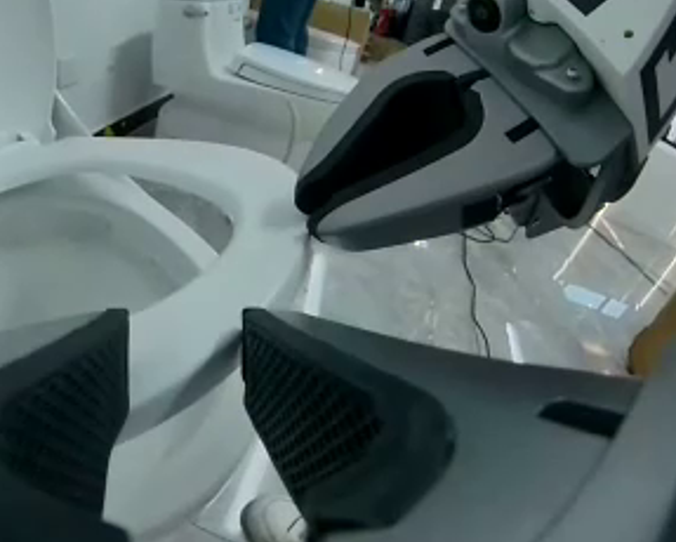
### How much depth separates point column 399, row 279 from point column 352, row 17?
652 millimetres.

### I'd like the distance from the camera to point column 305, row 227.
159 millimetres.

### What's the length of the vector from point column 352, row 17 to point column 305, row 227?
2225 millimetres.

### depth of point column 389, row 175
157 millimetres.

### Report the depth value at point column 406, row 27.
3919 millimetres.

### What's the z-distance of point column 338, row 88 from the camera?
976 millimetres.

### Judging from the image, how far is point column 389, row 175 from point column 406, row 27?
4799 millimetres.

